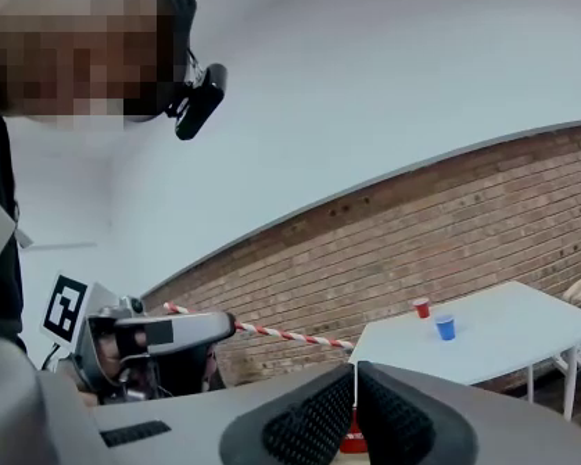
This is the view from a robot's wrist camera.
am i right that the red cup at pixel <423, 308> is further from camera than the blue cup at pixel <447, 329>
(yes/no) Yes
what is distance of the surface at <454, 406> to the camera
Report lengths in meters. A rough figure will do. The range from the camera to the surface at <454, 406> is 0.04m.
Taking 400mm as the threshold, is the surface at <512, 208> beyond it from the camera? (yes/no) Yes
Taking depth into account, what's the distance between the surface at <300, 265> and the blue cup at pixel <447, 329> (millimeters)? The real-world distance between the surface at <300, 265> and the blue cup at pixel <447, 329> is approximately 797mm.
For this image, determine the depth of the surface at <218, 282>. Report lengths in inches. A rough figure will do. The surface at <218, 282> has a depth from the camera of 54in.
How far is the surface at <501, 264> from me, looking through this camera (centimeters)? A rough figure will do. The camera is separated from the surface at <501, 264> by 70cm.
